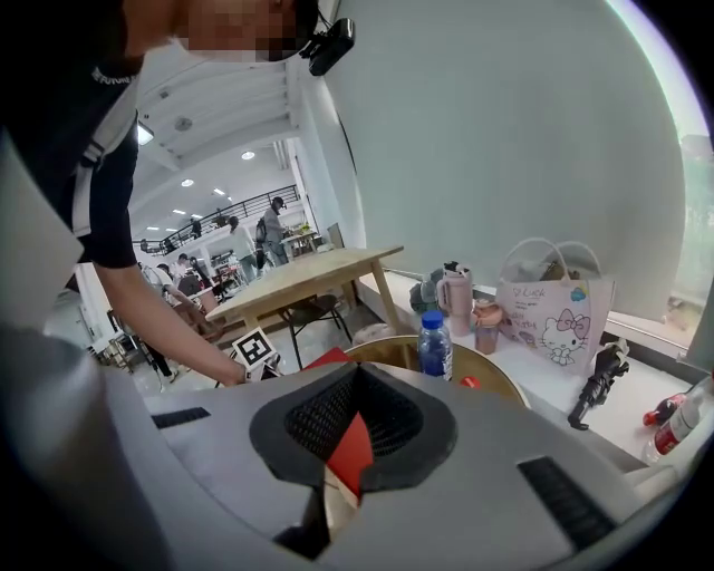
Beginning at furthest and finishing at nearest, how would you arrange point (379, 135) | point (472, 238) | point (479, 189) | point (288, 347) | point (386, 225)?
point (288, 347) → point (386, 225) → point (379, 135) → point (472, 238) → point (479, 189)

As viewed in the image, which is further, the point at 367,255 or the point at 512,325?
the point at 367,255

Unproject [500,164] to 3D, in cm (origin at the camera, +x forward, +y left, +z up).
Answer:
(36.6, -43.4, 35.3)

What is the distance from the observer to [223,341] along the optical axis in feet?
5.95

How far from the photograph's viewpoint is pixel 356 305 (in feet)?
6.67

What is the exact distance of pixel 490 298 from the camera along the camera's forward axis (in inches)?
23.46

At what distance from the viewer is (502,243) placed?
18.62 inches

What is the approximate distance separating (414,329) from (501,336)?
41.4cm

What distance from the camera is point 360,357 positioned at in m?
0.61

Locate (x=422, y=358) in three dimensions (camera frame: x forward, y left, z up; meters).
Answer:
(0.319, -0.132, -0.164)

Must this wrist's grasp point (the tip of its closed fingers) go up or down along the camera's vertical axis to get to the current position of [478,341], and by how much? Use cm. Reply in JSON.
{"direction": "down", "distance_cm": 14.2}

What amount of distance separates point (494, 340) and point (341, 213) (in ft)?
4.62

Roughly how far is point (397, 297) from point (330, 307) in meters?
0.48

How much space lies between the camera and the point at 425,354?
31.0cm

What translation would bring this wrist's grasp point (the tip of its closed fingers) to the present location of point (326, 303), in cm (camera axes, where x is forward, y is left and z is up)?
(112.6, 23.3, -12.7)

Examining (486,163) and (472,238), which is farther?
(472,238)

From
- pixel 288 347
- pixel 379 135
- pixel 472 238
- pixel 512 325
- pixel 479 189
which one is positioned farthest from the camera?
pixel 288 347

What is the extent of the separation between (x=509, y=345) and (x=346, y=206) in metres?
1.46

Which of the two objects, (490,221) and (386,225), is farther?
(386,225)

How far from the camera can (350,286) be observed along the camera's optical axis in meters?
1.95

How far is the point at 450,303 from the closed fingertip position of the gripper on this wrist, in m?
0.53

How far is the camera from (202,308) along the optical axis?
1901 millimetres

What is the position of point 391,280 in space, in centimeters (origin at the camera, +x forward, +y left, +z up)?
(133.2, -25.8, -0.7)

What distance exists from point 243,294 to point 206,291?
226.7 cm

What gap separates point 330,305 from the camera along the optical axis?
48.64 inches

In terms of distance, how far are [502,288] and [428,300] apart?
290 millimetres

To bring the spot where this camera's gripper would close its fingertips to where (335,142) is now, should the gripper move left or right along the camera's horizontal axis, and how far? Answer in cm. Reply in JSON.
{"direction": "left", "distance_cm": 20.4}
